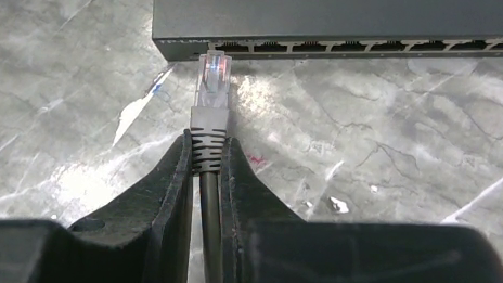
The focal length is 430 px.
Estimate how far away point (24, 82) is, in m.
0.183
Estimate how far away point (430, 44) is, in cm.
15.8
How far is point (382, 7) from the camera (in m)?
0.151
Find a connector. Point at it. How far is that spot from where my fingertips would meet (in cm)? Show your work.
Where the fingertips would meet: pixel (207, 148), depth: about 14.9 cm
Connector: pixel (208, 114), depth: about 14.7 cm
Ahead = object depth - fingertip depth = 14.7 - 14.9 = -0.2 cm
Right of the fingertips: about 0.0 cm
Down from the fingertips: about -1.2 cm
Distance = sqrt(ahead^2 + right^2 + down^2) = sqrt((-0.2)^2 + 0.0^2 + (-1.2)^2) = 1.2 cm
